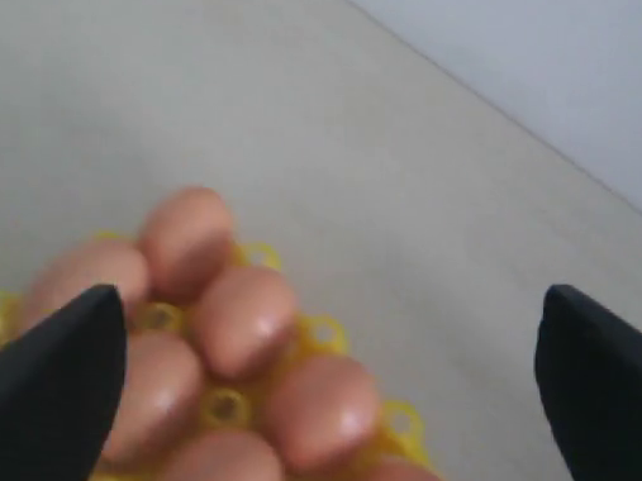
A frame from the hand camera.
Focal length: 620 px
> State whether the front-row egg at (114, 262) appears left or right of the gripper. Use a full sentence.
To grasp the front-row egg at (114, 262), the jaws have to slide left.
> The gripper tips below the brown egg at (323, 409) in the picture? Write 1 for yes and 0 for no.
0.
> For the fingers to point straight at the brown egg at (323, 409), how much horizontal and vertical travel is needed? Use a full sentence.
In its own frame, the gripper should go toward the brown egg at (323, 409) by 0.5 cm to the left and 8.6 cm down.
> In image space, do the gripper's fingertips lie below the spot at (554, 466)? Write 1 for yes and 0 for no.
0.
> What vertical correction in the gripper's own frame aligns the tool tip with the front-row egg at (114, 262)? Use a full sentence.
The gripper's vertical error to the front-row egg at (114, 262), expressed in its own frame, is 5.1 cm down.
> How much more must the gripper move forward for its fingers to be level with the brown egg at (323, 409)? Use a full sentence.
Moving straight along its axis, the tool tip reaches the level of the brown egg at (323, 409) after 7.4 cm.
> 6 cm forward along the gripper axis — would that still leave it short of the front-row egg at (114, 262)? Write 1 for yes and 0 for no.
1
